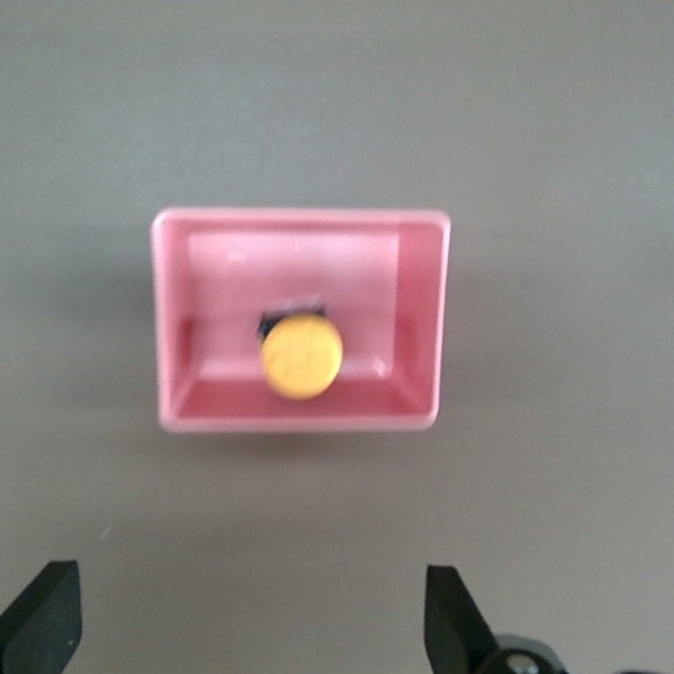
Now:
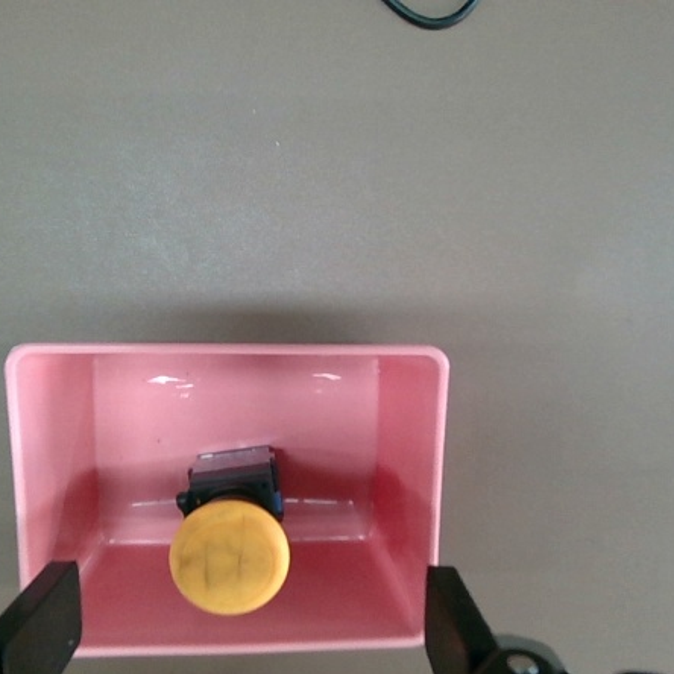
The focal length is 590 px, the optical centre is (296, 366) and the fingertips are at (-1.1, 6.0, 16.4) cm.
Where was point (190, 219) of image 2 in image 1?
[260, 130]
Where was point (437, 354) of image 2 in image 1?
[443, 217]
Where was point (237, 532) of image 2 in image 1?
[308, 334]
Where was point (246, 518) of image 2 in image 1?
[314, 327]
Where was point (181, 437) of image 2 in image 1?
[254, 295]
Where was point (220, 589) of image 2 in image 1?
[296, 376]
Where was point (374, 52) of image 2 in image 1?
[399, 0]
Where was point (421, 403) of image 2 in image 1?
[429, 258]
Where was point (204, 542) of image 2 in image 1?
[286, 342]
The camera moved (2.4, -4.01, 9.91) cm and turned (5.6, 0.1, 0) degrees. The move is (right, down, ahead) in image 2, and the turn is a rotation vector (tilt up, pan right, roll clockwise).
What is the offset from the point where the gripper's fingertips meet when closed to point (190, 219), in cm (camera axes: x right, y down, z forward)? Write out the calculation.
Same point in image 1: (260, 130)
Lens distortion: small
Without the rotation = (260, 130) rotated by (-5.6, -0.1, 0) degrees = (260, 195)
Disparity in x = 260 - 190 = 70 px
Pixels from centre = 260 - 296 = -36 px
Depth = (focal length * move right - pixels from centre * move ahead) / disparity = (590 * 2.4 - (-36) * 9.91) / 70 = (1416 - (-356.76)) / 70 = 1772.76 / 70 = 25.3 cm
Right of the camera = (x - centre x) * depth / focal length = (190 - 296) * 25.3 / 590 = -4.5 cm
Down from the camera = (y - centre y) * depth / focal length = (219 - 366) * 25.3 / 590 = -6.3 cm
From the fingertips = (right, down, depth) - fingertips = (-4.5, -6.3, 25.3) - (-1.1, 6.0, 16.4) = (-3.4, -12.3, 8.9) cm
If I closed now, would that point be between the fingertips? no
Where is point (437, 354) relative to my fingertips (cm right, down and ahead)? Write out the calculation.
Same point in image 1: (443, 217)
Lens distortion: small
Without the rotation = (443, 217) rotated by (-5.6, -0.1, 0) degrees = (439, 277)
Disparity in y = 277 - 354 = -77 px
Pixels from centre = 277 - 366 = -89 px
Depth = (focal length * move down - pixels from centre * move ahead) / disparity = (590 * (-4.01) - (-89) * 9.91) / (-77) = (-2365.9 - (-881.99)) / (-77) = -1483.91 / (-77) = 19.3 cm
Right of the camera = (x - centre x) * depth / focal length = (437 - 296) * 19.3 / 590 = 4.6 cm
Down from the camera = (y - centre y) * depth / focal length = (354 - 366) * 19.3 / 590 = -0.4 cm
From the fingertips = (right, down, depth) - fingertips = (4.6, -0.4, 19.3) - (-1.1, 6.0, 16.4) = (5.7, -6.4, 2.9) cm
If I closed now, would that point be between the fingertips? no
